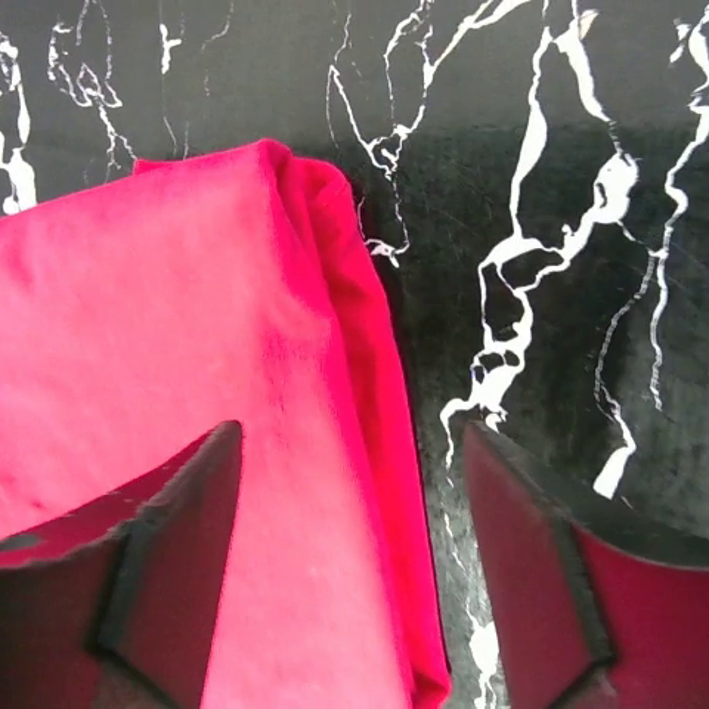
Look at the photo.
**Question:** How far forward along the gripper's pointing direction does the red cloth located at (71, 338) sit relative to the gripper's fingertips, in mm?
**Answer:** 51

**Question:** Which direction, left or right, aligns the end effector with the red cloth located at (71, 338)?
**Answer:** left

